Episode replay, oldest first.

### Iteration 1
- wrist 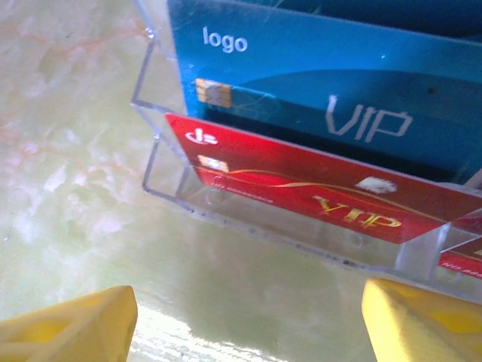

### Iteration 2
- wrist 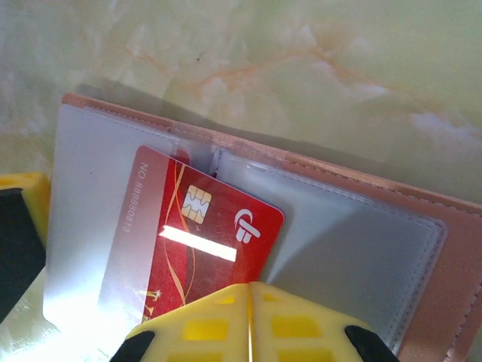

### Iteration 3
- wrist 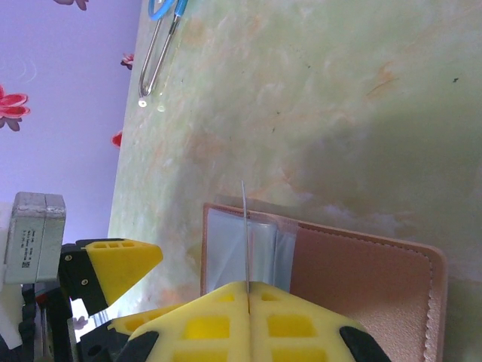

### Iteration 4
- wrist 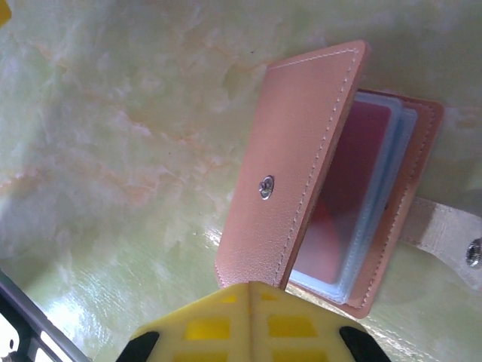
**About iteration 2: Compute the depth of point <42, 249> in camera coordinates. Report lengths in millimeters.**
Close to 123 millimeters.

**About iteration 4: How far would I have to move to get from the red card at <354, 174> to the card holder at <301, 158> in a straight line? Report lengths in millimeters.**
Best guess: 35 millimeters.

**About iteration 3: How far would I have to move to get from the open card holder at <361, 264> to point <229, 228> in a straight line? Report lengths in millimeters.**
Around 87 millimeters, point to point.

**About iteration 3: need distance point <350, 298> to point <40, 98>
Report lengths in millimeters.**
My estimate is 659 millimeters.

